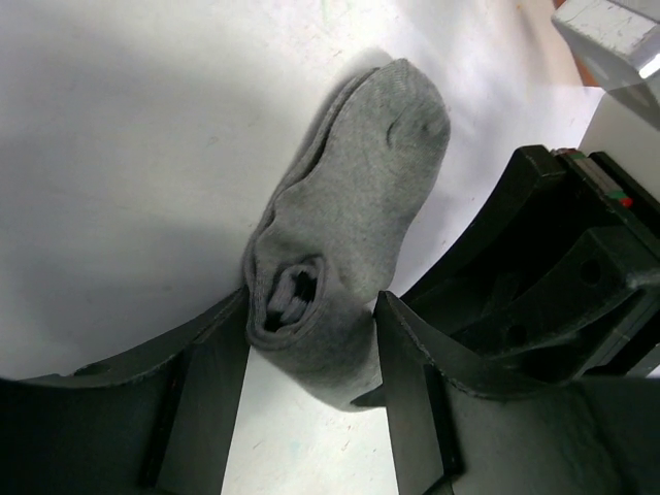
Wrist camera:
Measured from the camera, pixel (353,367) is 154 mm away.
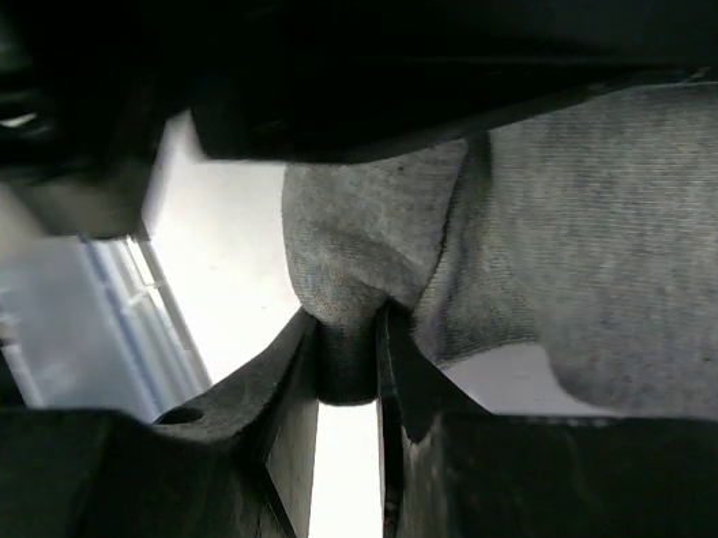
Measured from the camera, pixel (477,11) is 60 mm away.
